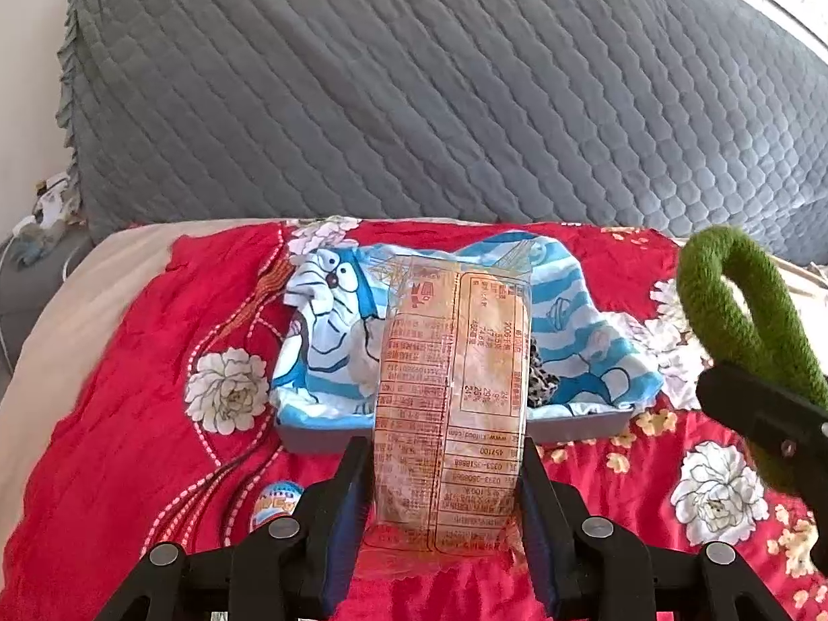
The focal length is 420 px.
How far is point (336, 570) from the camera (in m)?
0.07
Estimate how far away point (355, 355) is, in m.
0.35
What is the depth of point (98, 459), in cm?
25.6
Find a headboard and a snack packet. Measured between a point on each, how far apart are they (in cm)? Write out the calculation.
Headboard: at (356, 56), depth ≈ 51.1 cm
Snack packet: at (450, 424), depth ≈ 9.9 cm
Offset in the image plane ≈ 46.7 cm
Depth offset = 51.1 - 9.9 = 41.2 cm
Straight-line distance = sqrt(offset in the image plane^2 + depth offset^2) = sqrt(46.7^2 + 41.2^2) = 62.3 cm
